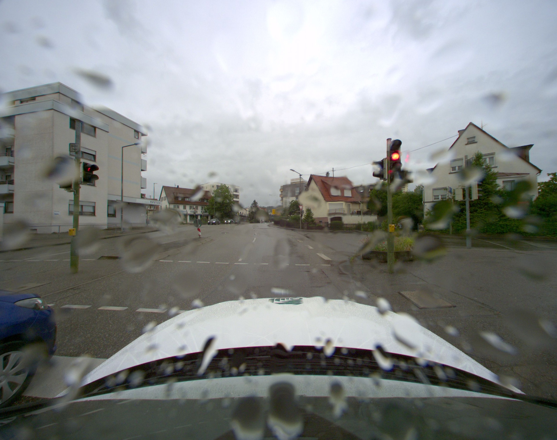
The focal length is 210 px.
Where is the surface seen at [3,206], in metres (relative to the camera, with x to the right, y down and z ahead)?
(-16.75, -0.72, 12.51)

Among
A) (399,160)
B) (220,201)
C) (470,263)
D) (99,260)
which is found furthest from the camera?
(220,201)

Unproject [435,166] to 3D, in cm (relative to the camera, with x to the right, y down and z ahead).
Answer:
(1672, -561, 2279)

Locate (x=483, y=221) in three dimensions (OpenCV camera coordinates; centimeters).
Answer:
(1731, 25, 1798)

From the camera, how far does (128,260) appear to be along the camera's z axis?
725 cm

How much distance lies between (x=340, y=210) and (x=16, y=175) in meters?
38.5

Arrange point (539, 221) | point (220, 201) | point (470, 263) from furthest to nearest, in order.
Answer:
point (220, 201) > point (539, 221) > point (470, 263)

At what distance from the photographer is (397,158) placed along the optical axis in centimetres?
530

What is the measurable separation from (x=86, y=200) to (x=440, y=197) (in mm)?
38599

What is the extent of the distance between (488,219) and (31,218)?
42174 millimetres

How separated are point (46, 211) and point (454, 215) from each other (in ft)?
128

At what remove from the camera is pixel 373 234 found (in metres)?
7.74

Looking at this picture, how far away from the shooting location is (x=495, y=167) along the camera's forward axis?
1980 centimetres

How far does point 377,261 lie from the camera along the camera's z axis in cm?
680

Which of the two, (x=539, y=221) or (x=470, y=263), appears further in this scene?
(x=539, y=221)

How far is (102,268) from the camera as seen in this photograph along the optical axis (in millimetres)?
6268

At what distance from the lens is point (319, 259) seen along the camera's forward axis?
7.91 metres

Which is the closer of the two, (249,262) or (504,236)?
(249,262)

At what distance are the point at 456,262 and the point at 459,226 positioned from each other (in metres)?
16.9

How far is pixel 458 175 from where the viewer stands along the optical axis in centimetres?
2159

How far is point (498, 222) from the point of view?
17.4 meters

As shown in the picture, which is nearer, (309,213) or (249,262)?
(249,262)

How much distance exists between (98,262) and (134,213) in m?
27.8
